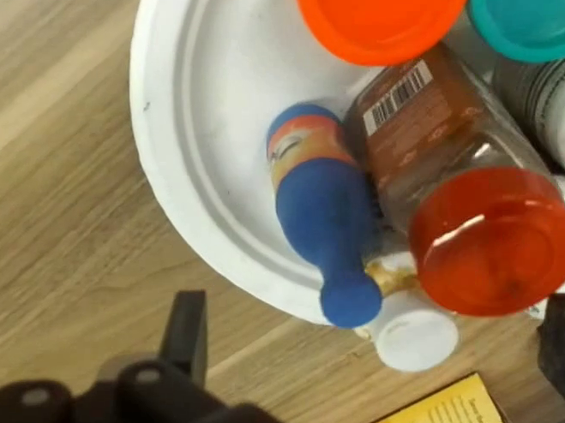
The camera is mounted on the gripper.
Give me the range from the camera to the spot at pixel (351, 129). 25.3 centimetres
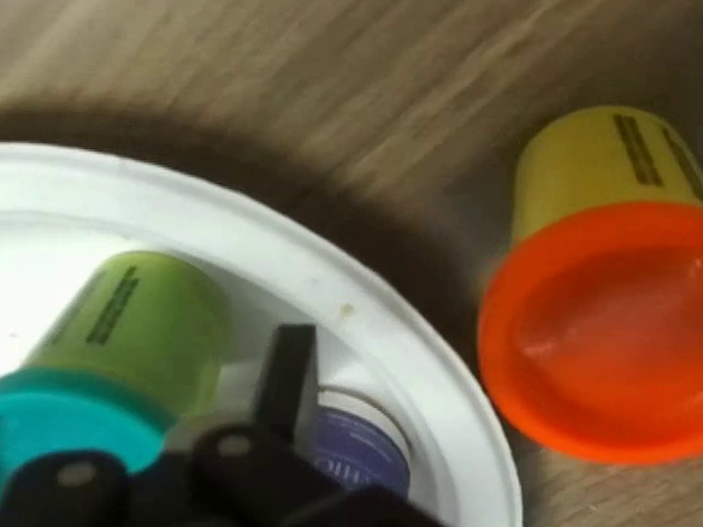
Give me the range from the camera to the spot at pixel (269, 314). 21.7 centimetres
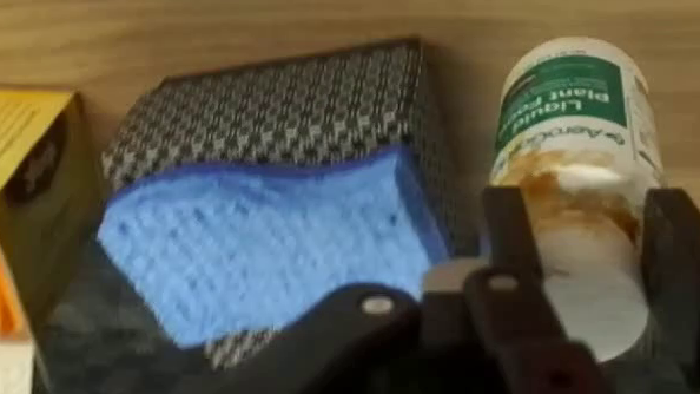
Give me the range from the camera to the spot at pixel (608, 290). 16.2 centimetres
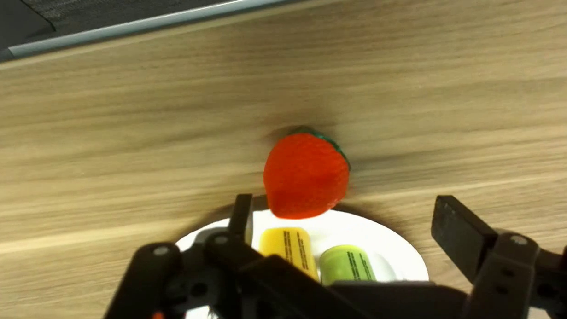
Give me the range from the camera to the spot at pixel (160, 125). 18.9 centimetres
